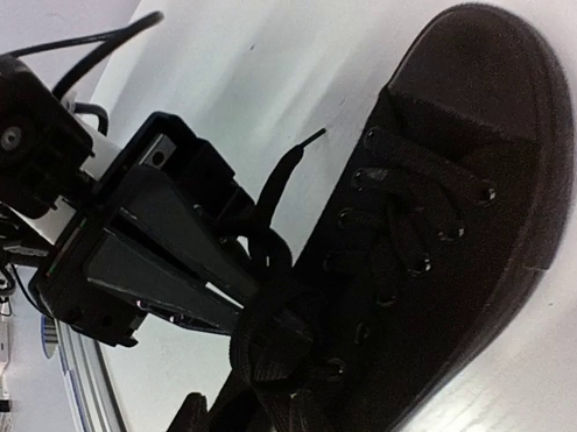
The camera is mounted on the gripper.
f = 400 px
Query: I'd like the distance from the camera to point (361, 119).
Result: 210 mm
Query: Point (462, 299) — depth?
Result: 127 mm
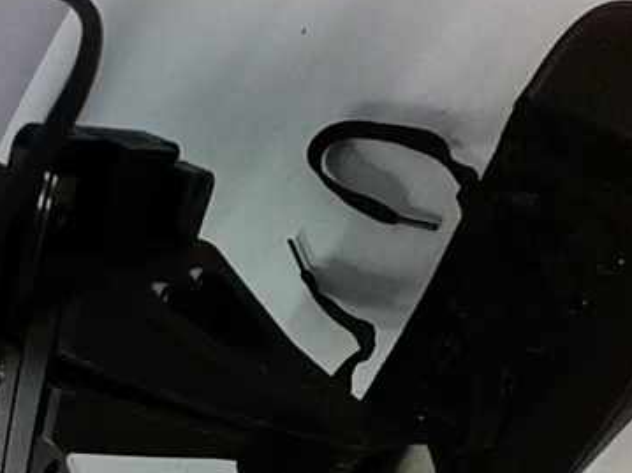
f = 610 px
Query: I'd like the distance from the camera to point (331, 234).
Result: 286 mm
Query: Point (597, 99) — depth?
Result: 171 mm
